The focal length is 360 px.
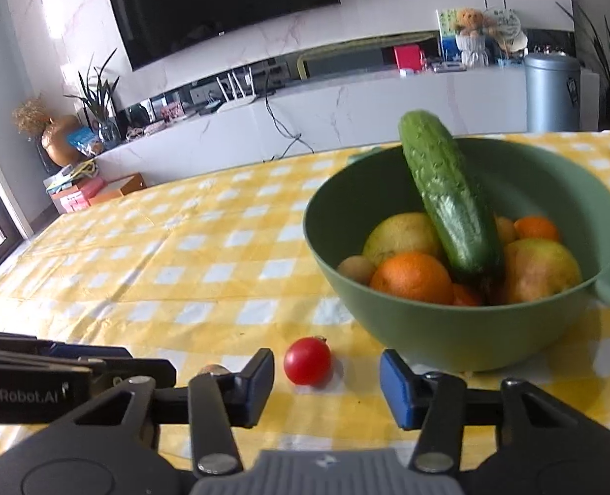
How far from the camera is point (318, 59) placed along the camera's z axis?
171.8 cm

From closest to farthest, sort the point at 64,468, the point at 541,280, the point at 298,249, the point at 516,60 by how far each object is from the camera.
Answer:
the point at 64,468 < the point at 541,280 < the point at 298,249 < the point at 516,60

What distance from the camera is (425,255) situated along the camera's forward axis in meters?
0.182

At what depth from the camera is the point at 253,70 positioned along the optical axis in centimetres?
178.6

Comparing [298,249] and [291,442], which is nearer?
[291,442]

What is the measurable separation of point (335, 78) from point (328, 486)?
1.846 m

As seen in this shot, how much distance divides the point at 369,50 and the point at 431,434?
1.901 meters

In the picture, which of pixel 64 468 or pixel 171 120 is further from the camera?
pixel 171 120

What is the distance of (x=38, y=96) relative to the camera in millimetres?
2057

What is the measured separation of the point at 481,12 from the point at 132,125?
6.966 feet

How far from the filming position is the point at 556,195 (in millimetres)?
223

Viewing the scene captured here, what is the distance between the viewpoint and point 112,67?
187.8 centimetres

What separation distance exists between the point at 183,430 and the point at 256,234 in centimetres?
22.4

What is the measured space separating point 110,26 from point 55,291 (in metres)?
2.083

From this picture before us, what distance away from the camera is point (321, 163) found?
0.507m

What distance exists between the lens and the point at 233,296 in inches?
12.18

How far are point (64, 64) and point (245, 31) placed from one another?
1.354 meters

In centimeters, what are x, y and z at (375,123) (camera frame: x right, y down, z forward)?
(31.5, -56.9, 160.6)

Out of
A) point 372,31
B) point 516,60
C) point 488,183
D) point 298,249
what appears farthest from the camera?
point 372,31

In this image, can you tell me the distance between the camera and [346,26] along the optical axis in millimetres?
1577

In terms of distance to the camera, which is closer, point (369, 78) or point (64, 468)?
point (64, 468)

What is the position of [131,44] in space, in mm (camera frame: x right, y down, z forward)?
(-991, -1158, 1696)

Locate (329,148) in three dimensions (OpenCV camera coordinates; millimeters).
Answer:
(113, -472, 1712)
